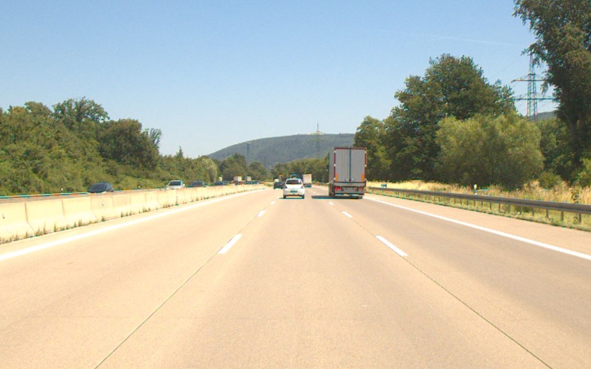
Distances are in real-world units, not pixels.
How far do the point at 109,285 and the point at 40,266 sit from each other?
2939 mm

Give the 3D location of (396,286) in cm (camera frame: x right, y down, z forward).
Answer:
(145, 138, 1254)

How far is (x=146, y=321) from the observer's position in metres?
9.36

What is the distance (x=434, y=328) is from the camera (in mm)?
8901

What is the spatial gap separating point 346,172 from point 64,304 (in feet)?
193

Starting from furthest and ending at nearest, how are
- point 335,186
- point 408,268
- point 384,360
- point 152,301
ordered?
1. point 335,186
2. point 408,268
3. point 152,301
4. point 384,360

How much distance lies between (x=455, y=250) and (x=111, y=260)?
7390 millimetres

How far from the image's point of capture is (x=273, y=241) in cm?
2069

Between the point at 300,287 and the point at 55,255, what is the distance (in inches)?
258

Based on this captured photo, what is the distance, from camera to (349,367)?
23.6 ft

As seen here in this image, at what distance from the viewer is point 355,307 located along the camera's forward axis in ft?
34.3

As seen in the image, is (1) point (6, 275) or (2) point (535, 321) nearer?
(2) point (535, 321)

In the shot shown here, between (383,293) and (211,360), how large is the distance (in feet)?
15.2

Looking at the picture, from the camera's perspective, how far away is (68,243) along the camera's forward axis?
2014 centimetres

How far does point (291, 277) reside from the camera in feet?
44.4

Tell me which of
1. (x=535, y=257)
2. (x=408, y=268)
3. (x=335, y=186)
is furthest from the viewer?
(x=335, y=186)

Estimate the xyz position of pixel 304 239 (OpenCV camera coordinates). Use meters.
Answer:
(0.21, 1.30, 21.81)

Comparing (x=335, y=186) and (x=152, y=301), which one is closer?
(x=152, y=301)

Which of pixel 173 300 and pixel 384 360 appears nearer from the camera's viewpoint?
pixel 384 360

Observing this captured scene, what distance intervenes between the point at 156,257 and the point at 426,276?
5.61m

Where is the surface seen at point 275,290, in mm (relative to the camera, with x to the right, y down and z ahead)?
(-267, 1376, 11924)

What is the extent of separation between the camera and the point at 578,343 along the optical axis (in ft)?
27.1

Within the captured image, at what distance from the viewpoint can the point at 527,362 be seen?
7.34 metres
